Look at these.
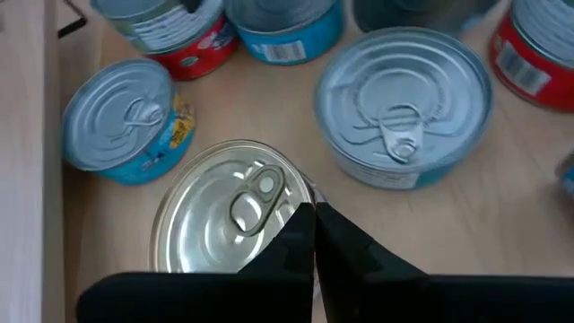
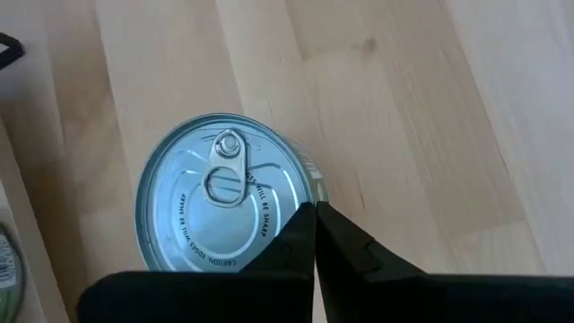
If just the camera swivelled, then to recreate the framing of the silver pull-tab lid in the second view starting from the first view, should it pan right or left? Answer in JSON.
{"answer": "right"}

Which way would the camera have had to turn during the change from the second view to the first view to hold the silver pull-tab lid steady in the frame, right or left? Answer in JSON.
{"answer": "right"}

